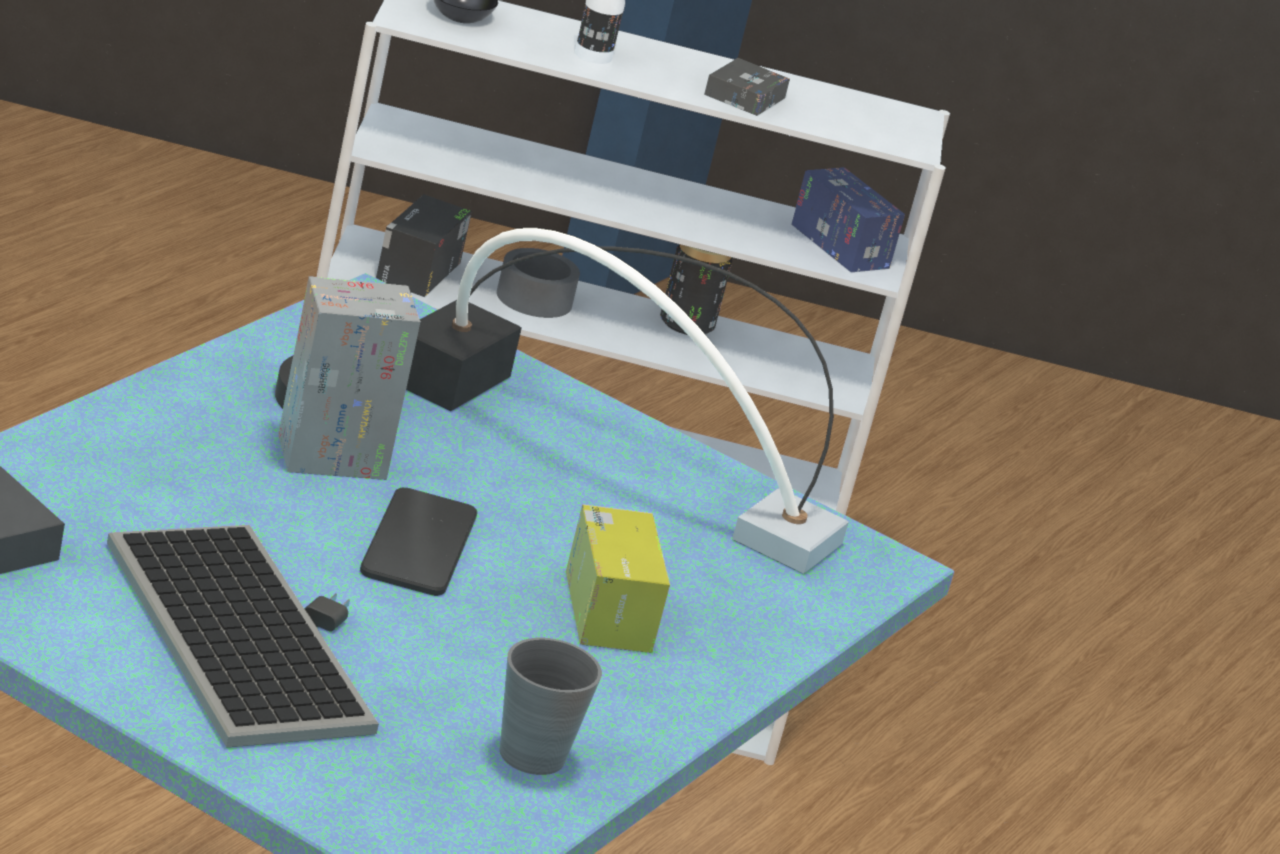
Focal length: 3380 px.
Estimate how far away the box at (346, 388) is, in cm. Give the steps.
Actual size ≈ 18.1 cm
Edges: (330, 475), (367, 282)
Apparent size = √((367 - 330)² + (475 - 282)²) = 197 px
Depth = focal length × actual size / apparent size = 3380 × 18.1 / 197 = 310.5 cm
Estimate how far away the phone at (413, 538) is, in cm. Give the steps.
Actual size ≈ 8.0 cm
Edges: (379, 524), (459, 558)
Apparent size = √((459 - 379)² + (558 - 524)²) = 87 px
Depth = focal length × actual size / apparent size = 3380 × 8.0 / 87 = 310.8 cm
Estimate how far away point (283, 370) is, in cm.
318.5
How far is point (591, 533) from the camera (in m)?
2.947
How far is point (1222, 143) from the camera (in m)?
5.549
